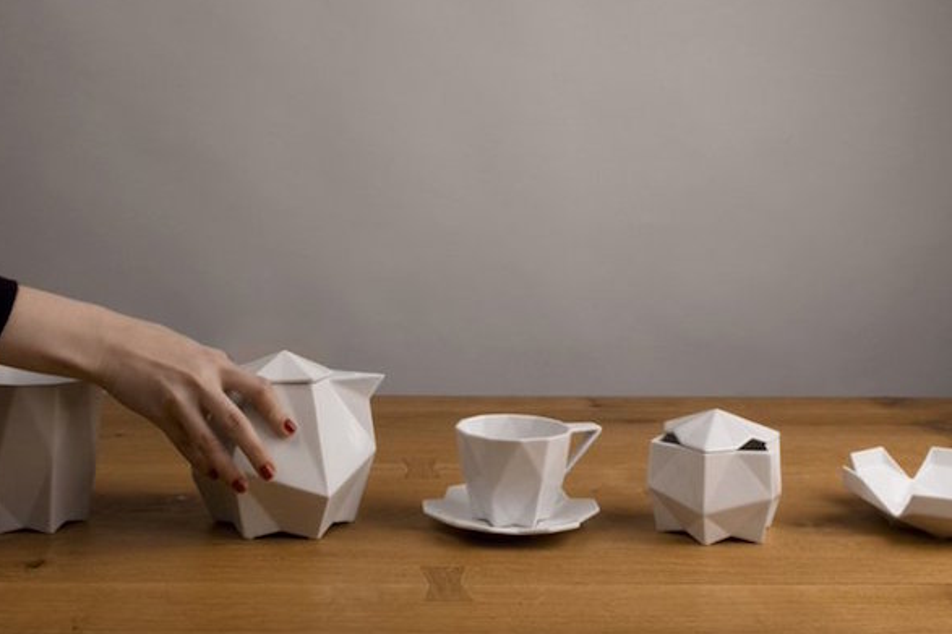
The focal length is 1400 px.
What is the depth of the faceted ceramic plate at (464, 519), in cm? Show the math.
Opposite edges: (422, 504), (590, 520)
True size: about 12.1 cm
Size in pixels = sqrt((590 - 422)^2 + (520 - 504)^2) = 169 px
Distance = focal length * true size / size in pixels = 1400 * 12.1 / 169 = 100.2 cm
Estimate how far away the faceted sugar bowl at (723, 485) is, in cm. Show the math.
Opposite edges: (713, 409), (713, 544)
True size: about 9.5 cm
Size in pixels = 544 - 409 = 135 px
Distance = focal length * true size / size in pixels = 1400 * 9.5 / 135 = 98.5 cm
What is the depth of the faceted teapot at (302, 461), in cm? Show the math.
Opposite edges: (193, 474), (370, 473)
True size: about 12.5 cm
Size in pixels = sqrt((370 - 193)^2 + (474 - 473)^2) = 177 px
Distance = focal length * true size / size in pixels = 1400 * 12.5 / 177 = 98.9 cm
